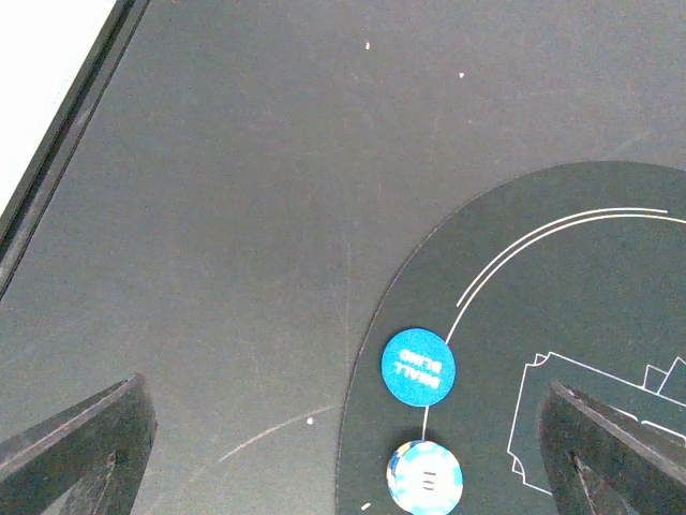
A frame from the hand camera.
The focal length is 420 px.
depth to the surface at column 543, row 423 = 9 centimeters
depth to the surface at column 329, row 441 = 25 centimeters
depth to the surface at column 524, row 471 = 26 centimeters
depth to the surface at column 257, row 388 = 26 centimeters
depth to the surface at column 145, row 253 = 28 centimeters
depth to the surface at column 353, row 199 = 31 centimeters
